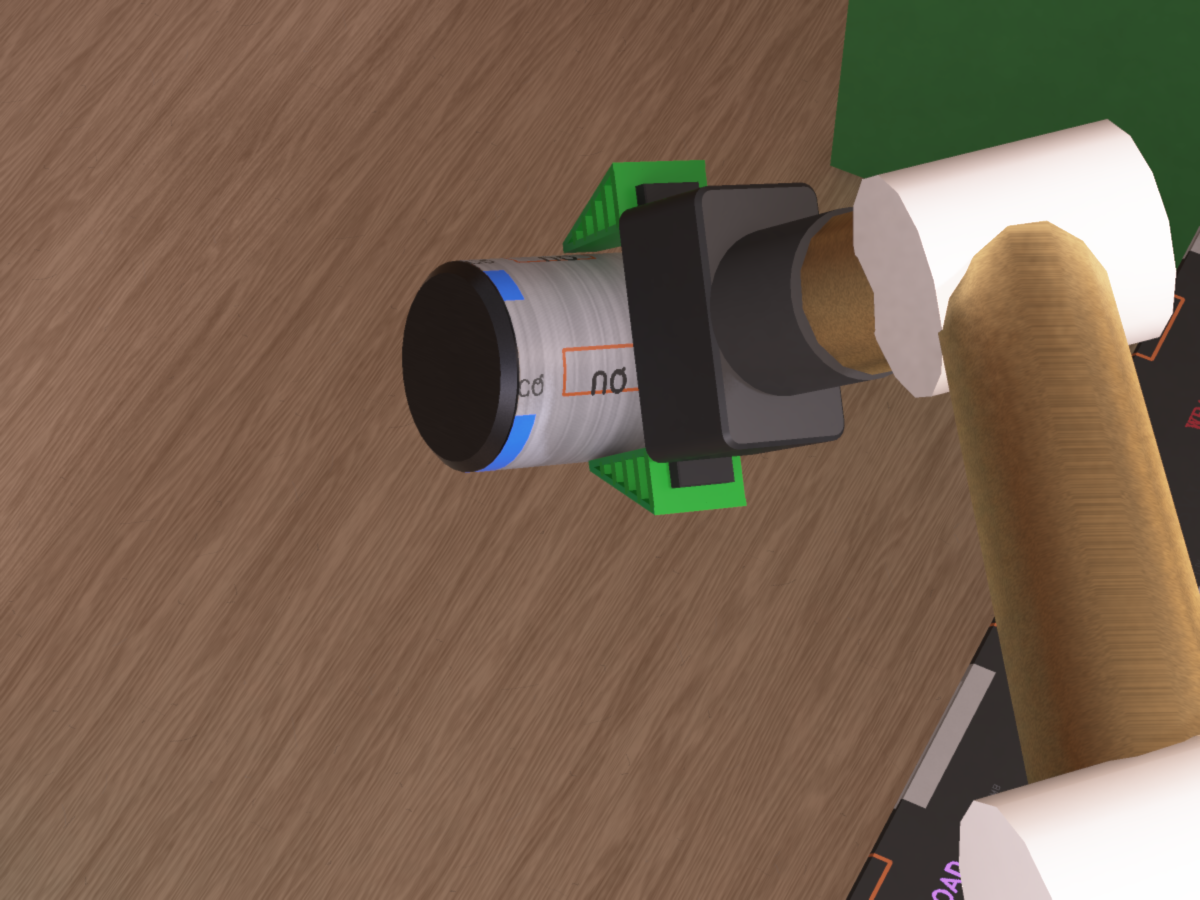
[request] distance camera the can at (523, 362)
[reply] 112 centimeters.
[request] the depth at the spot at pixel (739, 192)?
[reply] 107 centimeters.
[request] is the camera less than 77 centimeters away from the spot at pixel (925, 824)
Answer yes or no.
[reply] No.
[request] What distance separates the spot at pixel (453, 266) from the camera?
[reply] 114 centimeters.
[request] What's the camera depth reading for the spot at pixel (433, 512)?
[reply] 264 centimeters.
[request] Range to the spot at pixel (580, 470)?
[reply] 267 centimeters.
[request] Measure the spot at pixel (739, 192) to the spot at pixel (580, 470), straight line.
[reply] 160 centimeters.
